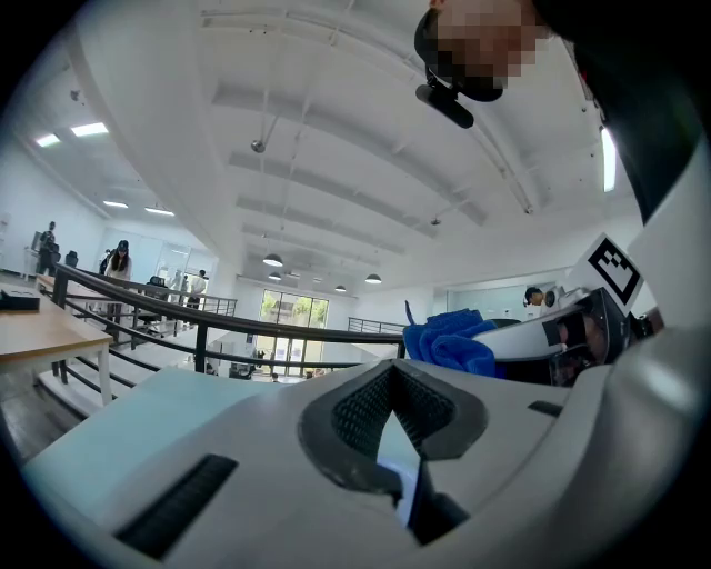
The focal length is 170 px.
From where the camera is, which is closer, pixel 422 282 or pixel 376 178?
pixel 376 178

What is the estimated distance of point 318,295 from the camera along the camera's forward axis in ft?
23.102

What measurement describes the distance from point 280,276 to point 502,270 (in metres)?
7.649

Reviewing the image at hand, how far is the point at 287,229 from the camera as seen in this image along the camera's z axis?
5.298 metres

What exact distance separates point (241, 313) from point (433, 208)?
7.834 metres

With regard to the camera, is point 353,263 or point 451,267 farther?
point 353,263

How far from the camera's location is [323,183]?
11.245 feet

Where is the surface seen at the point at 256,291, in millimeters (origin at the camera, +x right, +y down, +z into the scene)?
(-4057, 564, 6407)

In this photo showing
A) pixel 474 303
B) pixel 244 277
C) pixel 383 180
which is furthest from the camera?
pixel 244 277

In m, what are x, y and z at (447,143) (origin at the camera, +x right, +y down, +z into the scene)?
(1.529, -2.170, 2.009)

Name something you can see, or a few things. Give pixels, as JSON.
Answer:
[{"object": "cloth", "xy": [450, 339]}]

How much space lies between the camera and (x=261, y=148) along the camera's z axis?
160.4 cm

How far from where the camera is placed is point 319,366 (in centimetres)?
104.4

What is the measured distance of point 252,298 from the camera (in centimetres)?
633.9

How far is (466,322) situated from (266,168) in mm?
4133

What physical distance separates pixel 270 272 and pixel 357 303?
4.097 m

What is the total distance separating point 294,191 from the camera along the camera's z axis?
3.720m

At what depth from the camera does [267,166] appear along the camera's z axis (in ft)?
9.496
